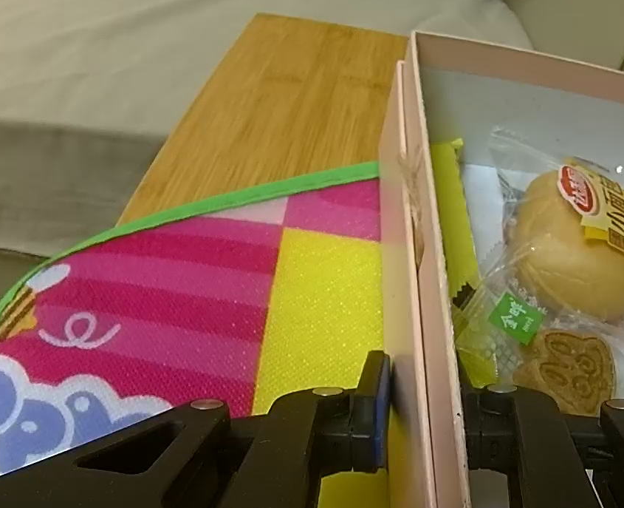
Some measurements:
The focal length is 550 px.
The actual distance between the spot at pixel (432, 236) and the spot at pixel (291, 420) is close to 6 cm.
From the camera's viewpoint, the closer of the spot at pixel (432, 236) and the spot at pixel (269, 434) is the spot at pixel (269, 434).
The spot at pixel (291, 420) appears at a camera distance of 9 cm.
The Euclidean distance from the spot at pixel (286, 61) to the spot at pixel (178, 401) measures 24 cm.
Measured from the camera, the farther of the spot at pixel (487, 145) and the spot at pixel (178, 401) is the spot at pixel (487, 145).
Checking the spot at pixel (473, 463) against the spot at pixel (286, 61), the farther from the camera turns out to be the spot at pixel (286, 61).
